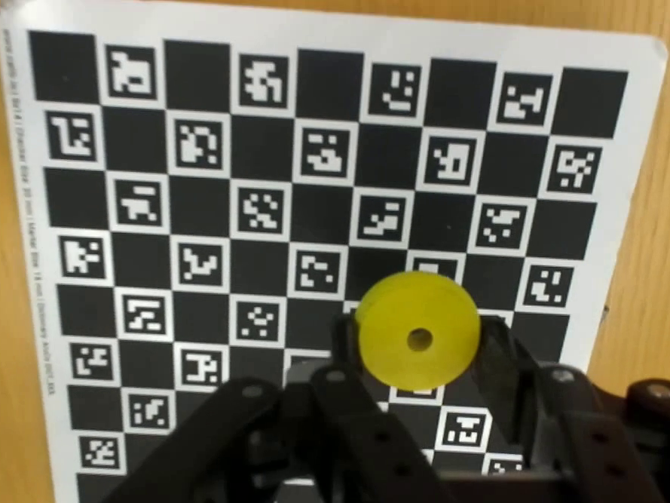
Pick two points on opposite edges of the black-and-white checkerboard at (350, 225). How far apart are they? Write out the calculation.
Actual size ≈ 20.1 cm
Endpoints: (30, 266), (631, 190)
Apparent size = sqrt((631 - 30)^2 + (266 - 190)^2) = 606 px
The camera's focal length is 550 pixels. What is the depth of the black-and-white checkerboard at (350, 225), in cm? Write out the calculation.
Depth = focal length * actual size / apparent size = 550 * 20.1 / 606 = 18.2 cm
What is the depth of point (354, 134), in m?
0.173
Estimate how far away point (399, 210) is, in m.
0.181
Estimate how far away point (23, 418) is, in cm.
21.6
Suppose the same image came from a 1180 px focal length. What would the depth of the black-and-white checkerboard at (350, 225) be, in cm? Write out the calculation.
Depth = focal length * actual size / apparent size = 1180 * 20.1 / 606 = 39.1 cm
